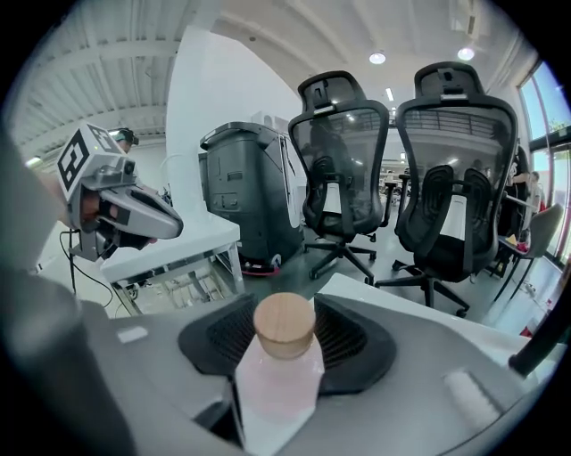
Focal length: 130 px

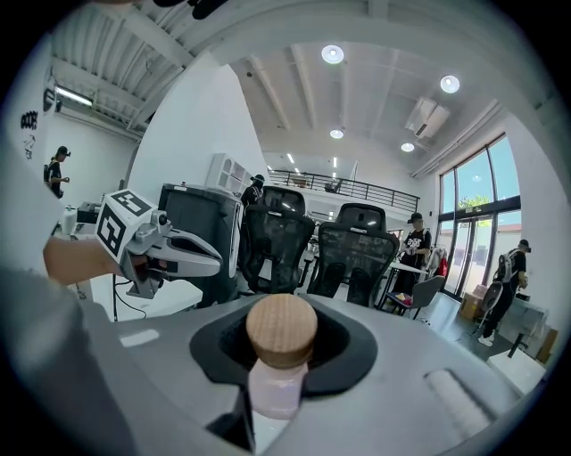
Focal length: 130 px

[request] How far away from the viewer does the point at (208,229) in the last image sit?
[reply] about 87.9 cm
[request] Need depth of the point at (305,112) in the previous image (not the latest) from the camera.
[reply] about 57.3 cm
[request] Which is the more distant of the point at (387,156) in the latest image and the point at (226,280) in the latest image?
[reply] the point at (387,156) in the latest image
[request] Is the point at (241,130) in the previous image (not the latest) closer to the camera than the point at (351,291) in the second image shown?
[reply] yes
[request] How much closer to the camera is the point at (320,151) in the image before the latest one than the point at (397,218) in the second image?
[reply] 391.2 cm
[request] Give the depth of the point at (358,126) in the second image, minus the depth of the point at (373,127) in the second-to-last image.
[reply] 377.6 cm
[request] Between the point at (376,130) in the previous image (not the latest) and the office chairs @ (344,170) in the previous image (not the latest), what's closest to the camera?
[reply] the point at (376,130) in the previous image (not the latest)
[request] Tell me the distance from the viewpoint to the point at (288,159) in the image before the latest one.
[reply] about 98.3 cm
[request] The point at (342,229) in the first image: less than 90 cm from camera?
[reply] yes
